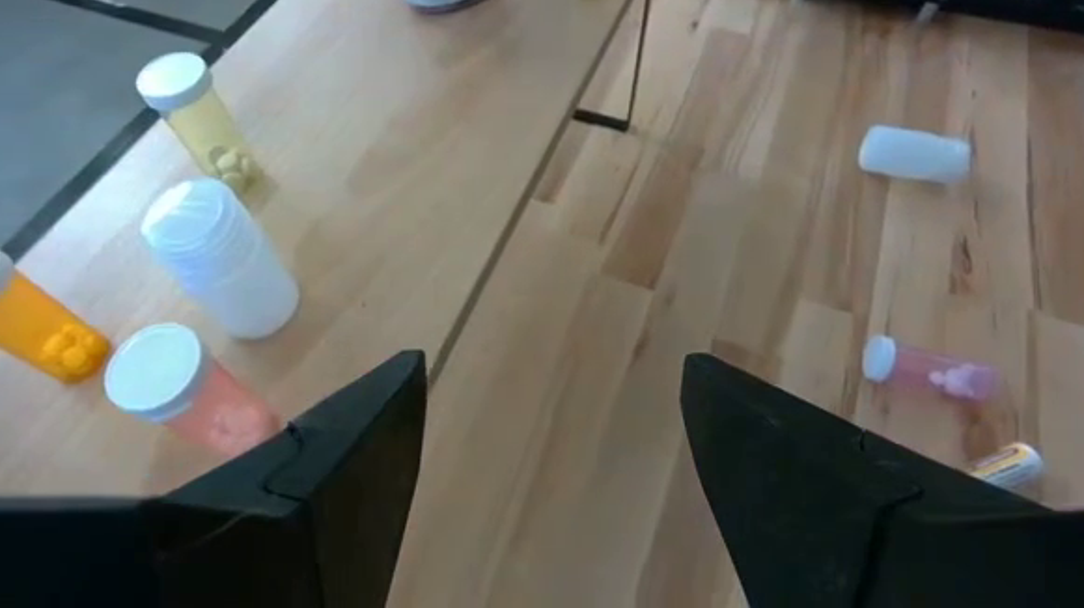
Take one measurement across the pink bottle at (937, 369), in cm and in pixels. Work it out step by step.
True size ≈ 7.8 cm
Endpoints: (865, 355), (996, 381)
Apparent size = sqrt((996 - 865)^2 + (381 - 355)^2) = 134 px
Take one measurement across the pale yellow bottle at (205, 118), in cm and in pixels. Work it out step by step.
True size ≈ 6.4 cm
Endpoints: (155, 58), (255, 178)
Apparent size = sqrt((255 - 155)^2 + (178 - 58)^2) = 156 px
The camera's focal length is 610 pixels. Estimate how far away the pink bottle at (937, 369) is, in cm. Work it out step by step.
Depth = focal length * true size / apparent size = 610 * 7.8 / 134 = 35.5 cm
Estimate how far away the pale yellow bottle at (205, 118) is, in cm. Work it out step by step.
Depth = focal length * true size / apparent size = 610 * 6.4 / 156 = 25.0 cm
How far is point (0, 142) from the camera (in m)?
1.758
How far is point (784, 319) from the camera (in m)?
0.386
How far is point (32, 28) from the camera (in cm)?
206.8
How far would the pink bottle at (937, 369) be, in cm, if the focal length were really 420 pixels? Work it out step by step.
Depth = focal length * true size / apparent size = 420 * 7.8 / 134 = 24.4 cm
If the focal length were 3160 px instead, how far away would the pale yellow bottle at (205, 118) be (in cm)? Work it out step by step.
Depth = focal length * true size / apparent size = 3160 * 6.4 / 156 = 129.6 cm
